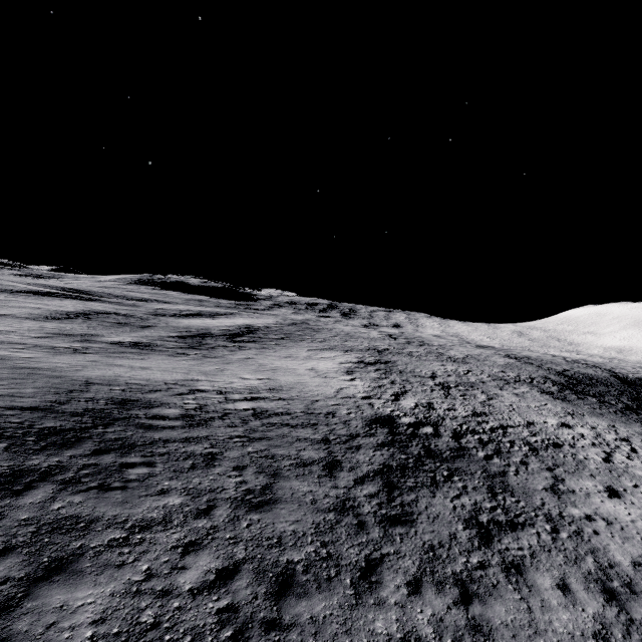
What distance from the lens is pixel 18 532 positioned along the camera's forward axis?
20.4 feet

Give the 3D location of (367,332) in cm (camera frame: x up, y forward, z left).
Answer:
(-241, 6694, -973)

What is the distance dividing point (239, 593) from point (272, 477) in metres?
4.26

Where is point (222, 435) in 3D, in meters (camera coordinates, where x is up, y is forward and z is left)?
(-4.47, 12.48, 3.84)

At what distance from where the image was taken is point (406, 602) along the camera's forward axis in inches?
266

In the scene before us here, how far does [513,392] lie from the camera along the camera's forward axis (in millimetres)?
30578

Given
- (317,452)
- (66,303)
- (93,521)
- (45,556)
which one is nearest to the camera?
(45,556)

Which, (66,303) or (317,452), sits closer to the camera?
(317,452)

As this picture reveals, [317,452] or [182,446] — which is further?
[317,452]

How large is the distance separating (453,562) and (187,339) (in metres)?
32.3

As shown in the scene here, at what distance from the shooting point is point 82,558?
237 inches

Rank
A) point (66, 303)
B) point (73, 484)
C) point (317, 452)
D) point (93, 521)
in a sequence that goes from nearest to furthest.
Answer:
point (93, 521) → point (73, 484) → point (317, 452) → point (66, 303)

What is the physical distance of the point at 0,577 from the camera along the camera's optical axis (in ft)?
17.4

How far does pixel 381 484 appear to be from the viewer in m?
11.4

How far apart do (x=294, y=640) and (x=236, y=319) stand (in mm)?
56713

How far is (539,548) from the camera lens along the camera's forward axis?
9375mm

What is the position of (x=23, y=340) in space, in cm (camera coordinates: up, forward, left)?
(-126, 2067, 1915)

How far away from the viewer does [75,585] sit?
18.0ft

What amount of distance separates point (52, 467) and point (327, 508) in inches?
293

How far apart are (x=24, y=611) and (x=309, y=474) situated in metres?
7.40

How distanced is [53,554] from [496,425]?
21355mm

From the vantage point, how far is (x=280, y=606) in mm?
5988
